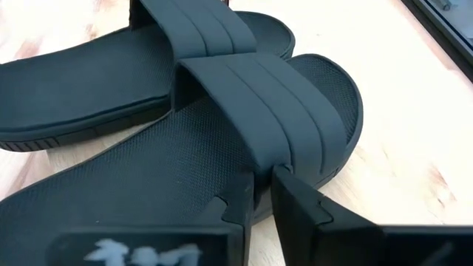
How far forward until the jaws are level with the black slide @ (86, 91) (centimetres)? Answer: 6.6 cm.
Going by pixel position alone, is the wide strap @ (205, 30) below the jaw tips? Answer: No.
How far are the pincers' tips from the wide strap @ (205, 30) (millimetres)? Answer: 107 mm.
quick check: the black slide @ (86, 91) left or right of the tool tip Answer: Left.
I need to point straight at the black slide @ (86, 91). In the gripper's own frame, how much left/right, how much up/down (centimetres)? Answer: 11.4 cm left, 2.7 cm up.
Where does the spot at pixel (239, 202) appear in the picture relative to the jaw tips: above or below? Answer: Below.
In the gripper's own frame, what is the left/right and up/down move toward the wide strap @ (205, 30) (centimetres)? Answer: 3.2 cm left, 6.5 cm up.
